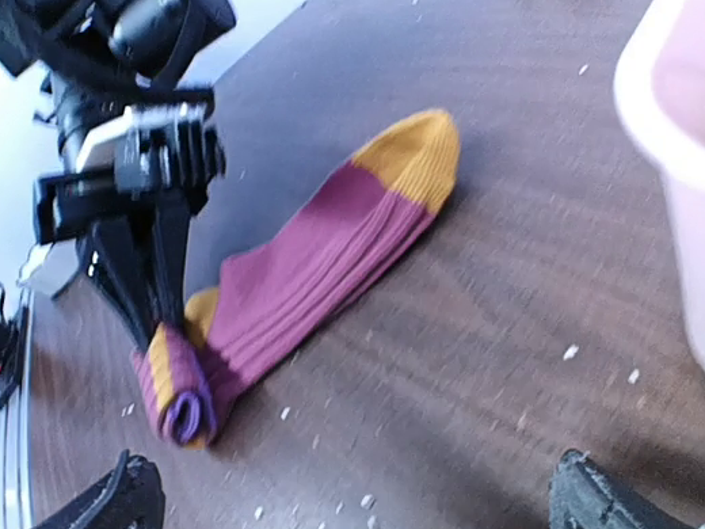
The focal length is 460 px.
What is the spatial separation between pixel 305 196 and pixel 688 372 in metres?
0.225

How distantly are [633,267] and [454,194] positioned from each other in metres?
0.090

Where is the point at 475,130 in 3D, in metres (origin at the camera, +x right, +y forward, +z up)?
(0.062, 0.220, 0.067)

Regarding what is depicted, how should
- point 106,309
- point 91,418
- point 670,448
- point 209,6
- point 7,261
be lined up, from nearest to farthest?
point 670,448, point 209,6, point 91,418, point 106,309, point 7,261

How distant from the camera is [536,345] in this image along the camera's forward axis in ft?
0.445

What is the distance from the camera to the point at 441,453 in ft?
0.433

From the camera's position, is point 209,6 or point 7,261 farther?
point 7,261

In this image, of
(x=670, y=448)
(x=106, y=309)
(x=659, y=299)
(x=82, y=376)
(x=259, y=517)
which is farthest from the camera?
(x=106, y=309)

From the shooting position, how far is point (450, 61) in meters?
0.283

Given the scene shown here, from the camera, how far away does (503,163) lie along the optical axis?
19.4 cm

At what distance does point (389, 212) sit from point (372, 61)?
0.222 m

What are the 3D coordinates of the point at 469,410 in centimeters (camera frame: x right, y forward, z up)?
(3.6, 13.6, -4.6)

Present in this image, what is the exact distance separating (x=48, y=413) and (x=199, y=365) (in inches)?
8.71

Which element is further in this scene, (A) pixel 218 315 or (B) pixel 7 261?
(B) pixel 7 261

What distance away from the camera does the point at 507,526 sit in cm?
10.6

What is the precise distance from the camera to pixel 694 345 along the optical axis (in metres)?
0.099

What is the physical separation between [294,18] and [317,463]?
0.720 meters

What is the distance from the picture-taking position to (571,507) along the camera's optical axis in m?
0.081

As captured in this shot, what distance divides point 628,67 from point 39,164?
0.756 meters

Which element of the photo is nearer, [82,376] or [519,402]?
[519,402]

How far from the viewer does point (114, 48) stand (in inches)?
8.44

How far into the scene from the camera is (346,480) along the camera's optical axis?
14.4cm

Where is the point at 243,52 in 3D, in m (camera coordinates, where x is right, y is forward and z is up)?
(-0.189, 0.723, 0.366)
